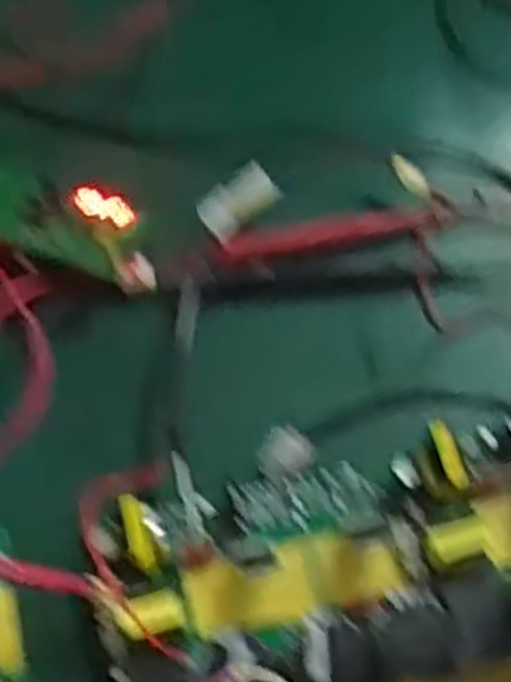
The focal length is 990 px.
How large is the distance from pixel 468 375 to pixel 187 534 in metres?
0.134

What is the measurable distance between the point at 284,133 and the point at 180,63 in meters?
0.065

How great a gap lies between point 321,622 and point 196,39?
31.3 centimetres

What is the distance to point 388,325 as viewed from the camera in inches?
17.75

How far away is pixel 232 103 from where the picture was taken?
51.2 cm

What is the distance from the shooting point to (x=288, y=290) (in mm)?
470

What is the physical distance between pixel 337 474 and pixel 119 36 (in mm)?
259

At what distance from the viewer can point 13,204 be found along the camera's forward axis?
449mm

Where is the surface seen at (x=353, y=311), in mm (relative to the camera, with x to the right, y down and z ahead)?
(46, -13, 460)

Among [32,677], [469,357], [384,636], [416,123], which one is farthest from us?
[416,123]

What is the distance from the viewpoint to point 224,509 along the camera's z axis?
1.311 ft

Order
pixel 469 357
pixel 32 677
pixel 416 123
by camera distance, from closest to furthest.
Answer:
pixel 32 677
pixel 469 357
pixel 416 123

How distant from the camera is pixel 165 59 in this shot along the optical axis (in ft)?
1.698

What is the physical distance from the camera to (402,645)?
33.9 centimetres

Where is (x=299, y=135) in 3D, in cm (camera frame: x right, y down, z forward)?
(2.2, -10.1, 50.2)

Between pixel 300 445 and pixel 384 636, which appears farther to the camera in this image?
pixel 300 445

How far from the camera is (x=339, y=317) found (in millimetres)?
455

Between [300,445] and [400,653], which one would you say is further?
[300,445]

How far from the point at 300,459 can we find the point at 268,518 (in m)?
0.027

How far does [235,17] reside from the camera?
515 mm

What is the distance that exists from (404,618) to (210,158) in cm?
25.1

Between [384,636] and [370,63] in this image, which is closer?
[384,636]

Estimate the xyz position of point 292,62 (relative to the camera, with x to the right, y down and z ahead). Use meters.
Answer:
(0.019, -0.138, 0.508)
